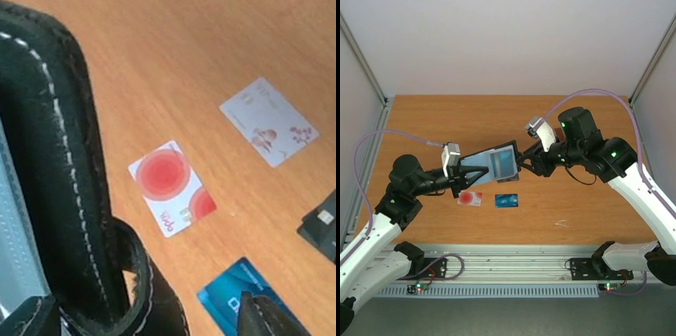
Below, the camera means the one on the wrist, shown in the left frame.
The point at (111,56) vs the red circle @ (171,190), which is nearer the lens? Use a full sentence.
When the point at (111,56) and the red circle @ (171,190) are compared by distance to the camera, the closer is the red circle @ (171,190).
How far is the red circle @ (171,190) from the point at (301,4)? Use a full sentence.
The direct distance between the red circle @ (171,190) and the point at (301,4) works out to 9.5 inches.
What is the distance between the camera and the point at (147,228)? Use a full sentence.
Along the camera's viewing axis, the point at (147,228) is 18.0 inches out.
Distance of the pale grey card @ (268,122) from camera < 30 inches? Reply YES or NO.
YES.
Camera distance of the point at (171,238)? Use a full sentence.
The camera sees the point at (171,238) at a depth of 17.6 inches.
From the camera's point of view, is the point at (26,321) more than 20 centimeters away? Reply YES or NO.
NO.
